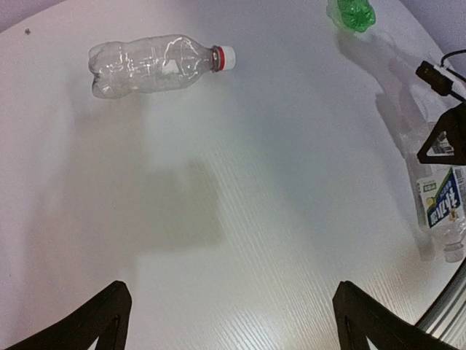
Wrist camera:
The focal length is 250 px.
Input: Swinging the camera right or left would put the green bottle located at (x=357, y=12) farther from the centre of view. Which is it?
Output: Left.
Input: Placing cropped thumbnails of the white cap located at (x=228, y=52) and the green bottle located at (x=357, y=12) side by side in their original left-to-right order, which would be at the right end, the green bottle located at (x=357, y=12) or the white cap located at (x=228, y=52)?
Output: The green bottle.
